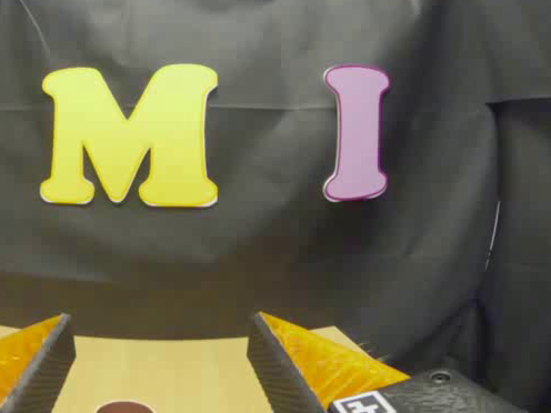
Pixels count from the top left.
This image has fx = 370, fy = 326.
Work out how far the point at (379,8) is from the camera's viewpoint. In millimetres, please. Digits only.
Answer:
736
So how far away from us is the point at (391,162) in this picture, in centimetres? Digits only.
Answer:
76.0
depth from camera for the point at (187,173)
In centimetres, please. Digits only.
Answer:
65.4
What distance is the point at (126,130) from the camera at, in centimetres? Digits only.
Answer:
61.3
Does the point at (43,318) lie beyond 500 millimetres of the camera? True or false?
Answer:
true
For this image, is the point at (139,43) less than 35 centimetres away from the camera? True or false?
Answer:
false
